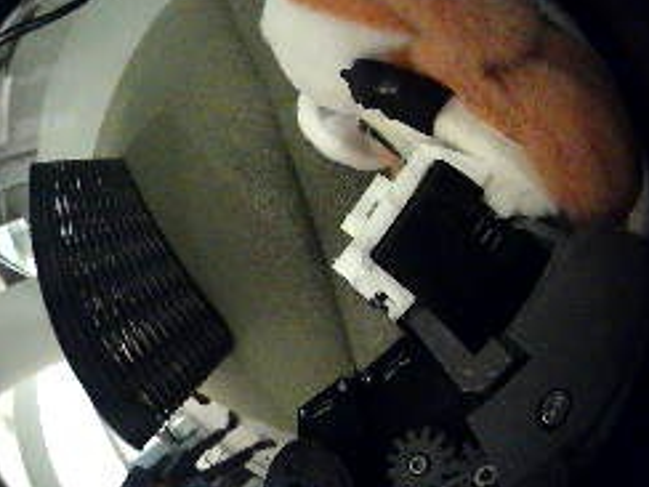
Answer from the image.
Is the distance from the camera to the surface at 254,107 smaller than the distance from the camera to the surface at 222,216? Yep.
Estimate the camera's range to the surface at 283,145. Approx. 5.0 in.
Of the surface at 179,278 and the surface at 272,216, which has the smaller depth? The surface at 272,216.
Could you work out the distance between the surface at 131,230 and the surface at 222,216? Approx. 4.4 in.
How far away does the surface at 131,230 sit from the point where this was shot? Approx. 5.9 in.
